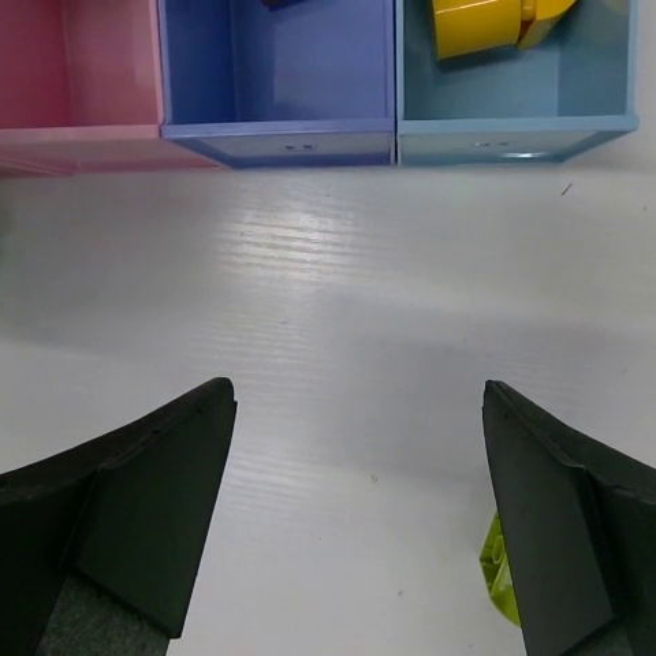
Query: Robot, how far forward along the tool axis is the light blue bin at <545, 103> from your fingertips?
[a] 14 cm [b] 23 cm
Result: a
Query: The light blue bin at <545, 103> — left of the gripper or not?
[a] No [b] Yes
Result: a
